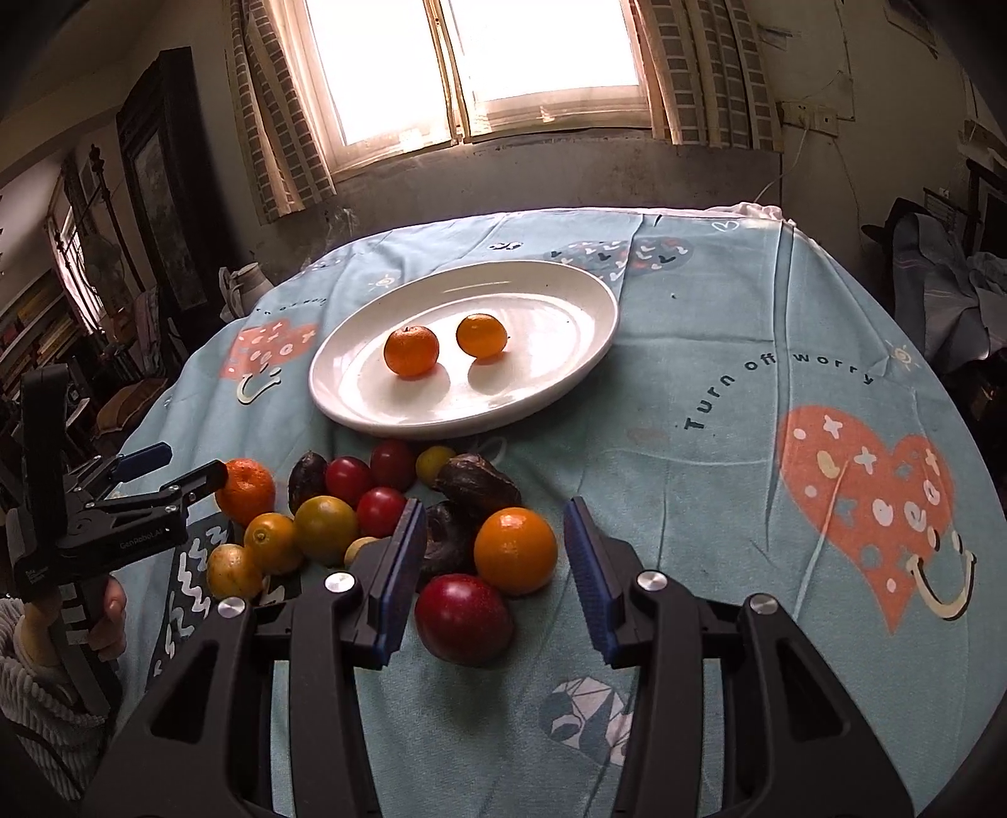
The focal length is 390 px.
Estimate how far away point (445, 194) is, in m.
1.056
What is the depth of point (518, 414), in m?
0.223
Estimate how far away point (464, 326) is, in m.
0.292
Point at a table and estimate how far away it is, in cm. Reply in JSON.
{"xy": [723, 477], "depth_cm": 17.8}
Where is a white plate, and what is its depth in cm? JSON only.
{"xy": [566, 384], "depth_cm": 22.1}
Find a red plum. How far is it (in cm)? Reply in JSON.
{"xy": [462, 619], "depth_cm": 13.2}
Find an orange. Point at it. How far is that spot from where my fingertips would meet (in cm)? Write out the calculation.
Where the fingertips would meet: at (501, 517), depth ≈ 12.9 cm
Orange: at (515, 551), depth ≈ 15.3 cm
Ahead = object depth - fingertip depth = 15.3 - 12.9 = 2.4 cm
Right of the fingertips ≈ 0.6 cm
Down from the fingertips ≈ 2.2 cm
Total distance = √(ahead² + right² + down²) = √(2.4² + 0.6² + 2.2²) = 3.3 cm
